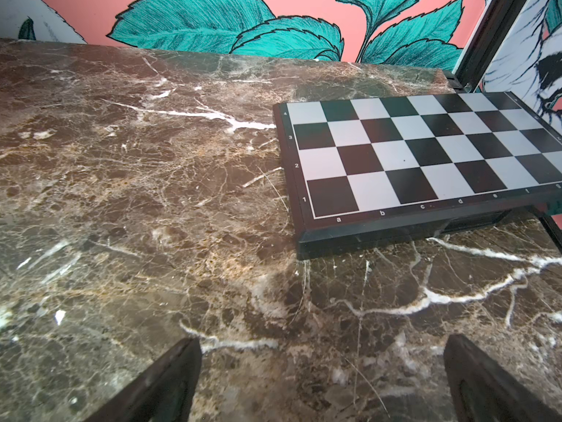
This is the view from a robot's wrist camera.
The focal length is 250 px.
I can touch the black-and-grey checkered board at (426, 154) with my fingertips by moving 9.4 cm right, 3.1 cm up and 15.2 cm forward.
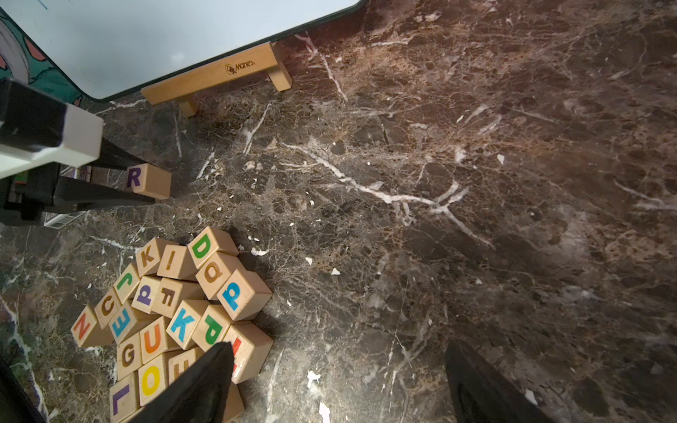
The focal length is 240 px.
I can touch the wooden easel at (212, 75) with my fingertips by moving 14.3 cm left, 10.3 cm up and 24.8 cm forward.
